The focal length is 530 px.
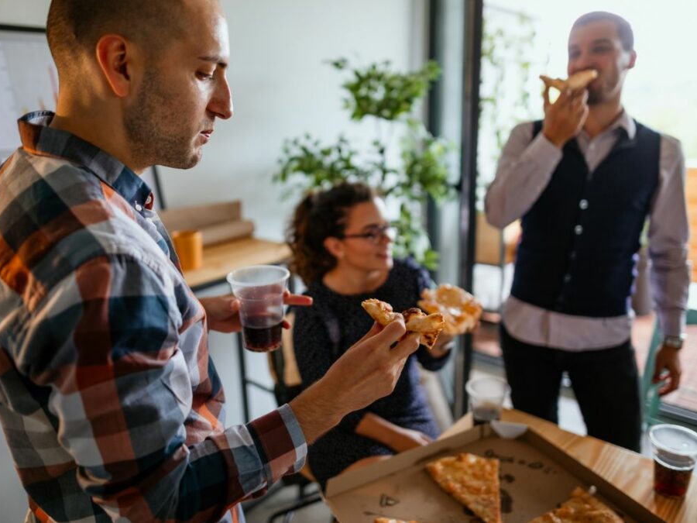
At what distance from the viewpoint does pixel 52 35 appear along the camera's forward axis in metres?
0.77

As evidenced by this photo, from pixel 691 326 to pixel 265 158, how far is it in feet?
6.84

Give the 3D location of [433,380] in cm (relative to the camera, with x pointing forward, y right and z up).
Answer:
(215, 35, -49)

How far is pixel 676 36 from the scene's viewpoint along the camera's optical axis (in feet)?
4.39

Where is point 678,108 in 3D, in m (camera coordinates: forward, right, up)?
(1.52, 0.96, 0.44)

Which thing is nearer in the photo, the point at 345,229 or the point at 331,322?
the point at 331,322

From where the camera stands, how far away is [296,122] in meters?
2.73

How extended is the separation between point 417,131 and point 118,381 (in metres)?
2.72

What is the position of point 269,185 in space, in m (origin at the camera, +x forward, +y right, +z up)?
(2.67, -0.40, 0.38)

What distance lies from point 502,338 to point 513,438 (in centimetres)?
61

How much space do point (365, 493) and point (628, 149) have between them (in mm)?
1227

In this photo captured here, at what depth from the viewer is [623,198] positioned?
62.0 inches

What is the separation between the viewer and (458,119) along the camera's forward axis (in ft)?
10.7

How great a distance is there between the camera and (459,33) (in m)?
3.09

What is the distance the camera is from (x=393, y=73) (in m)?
2.79

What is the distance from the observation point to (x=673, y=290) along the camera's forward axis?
64.5 inches

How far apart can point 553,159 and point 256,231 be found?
1554 mm

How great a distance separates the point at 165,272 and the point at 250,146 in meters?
1.92

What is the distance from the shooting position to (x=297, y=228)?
6.14 ft

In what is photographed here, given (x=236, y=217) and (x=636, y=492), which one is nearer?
(x=636, y=492)

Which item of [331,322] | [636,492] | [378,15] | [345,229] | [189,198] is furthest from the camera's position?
[378,15]

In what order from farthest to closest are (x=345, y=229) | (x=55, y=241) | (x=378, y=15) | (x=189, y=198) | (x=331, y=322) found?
(x=378, y=15) → (x=189, y=198) → (x=345, y=229) → (x=331, y=322) → (x=55, y=241)
